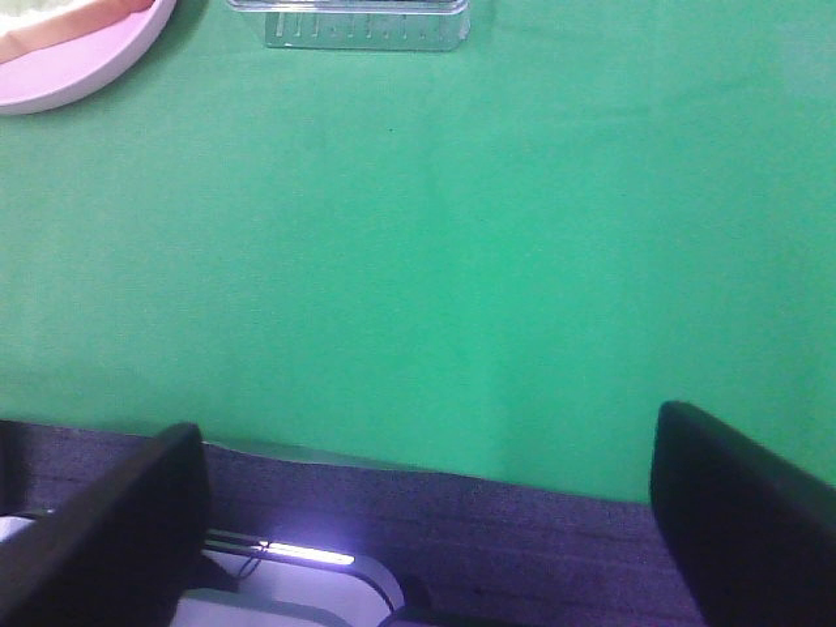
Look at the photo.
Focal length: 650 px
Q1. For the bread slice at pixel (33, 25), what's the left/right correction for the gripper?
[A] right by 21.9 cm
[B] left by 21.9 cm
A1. [B] left by 21.9 cm

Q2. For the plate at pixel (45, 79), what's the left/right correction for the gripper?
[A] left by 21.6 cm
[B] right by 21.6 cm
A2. [A] left by 21.6 cm

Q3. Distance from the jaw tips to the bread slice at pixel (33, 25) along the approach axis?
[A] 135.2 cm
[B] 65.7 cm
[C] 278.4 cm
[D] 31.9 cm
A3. [D] 31.9 cm

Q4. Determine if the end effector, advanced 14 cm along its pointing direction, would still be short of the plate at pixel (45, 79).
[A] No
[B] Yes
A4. [B] Yes

